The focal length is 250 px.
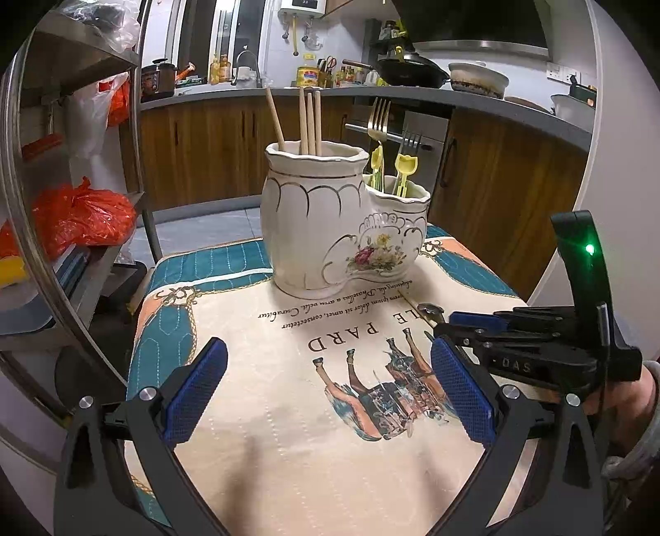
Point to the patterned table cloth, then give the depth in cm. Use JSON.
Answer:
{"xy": [331, 445], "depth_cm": 13.0}

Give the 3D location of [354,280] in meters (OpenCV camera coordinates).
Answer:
(0.030, 0.011, 0.270)

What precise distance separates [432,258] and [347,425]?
25.0 centimetres

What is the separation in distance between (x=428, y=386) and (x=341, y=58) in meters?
2.103

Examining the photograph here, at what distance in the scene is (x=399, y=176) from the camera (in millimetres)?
267

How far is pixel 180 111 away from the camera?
1031mm

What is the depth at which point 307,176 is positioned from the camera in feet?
0.557

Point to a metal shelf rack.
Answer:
(106,264)

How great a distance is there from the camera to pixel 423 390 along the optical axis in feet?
0.546

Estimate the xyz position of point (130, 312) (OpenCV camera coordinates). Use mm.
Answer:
(-541, 115, 537)

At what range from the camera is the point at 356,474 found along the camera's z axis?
0.115 metres

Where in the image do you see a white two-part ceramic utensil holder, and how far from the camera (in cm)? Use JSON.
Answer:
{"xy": [331, 222], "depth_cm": 18.6}

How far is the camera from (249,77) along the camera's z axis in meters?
1.412

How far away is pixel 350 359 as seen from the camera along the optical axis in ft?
0.614

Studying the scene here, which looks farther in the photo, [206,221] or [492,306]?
[206,221]

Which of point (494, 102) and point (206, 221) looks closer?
point (494, 102)

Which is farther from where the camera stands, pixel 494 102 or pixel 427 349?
pixel 494 102

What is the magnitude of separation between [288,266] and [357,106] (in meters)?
1.041

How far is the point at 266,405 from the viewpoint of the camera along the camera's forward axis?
149 mm

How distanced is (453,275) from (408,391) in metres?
0.184
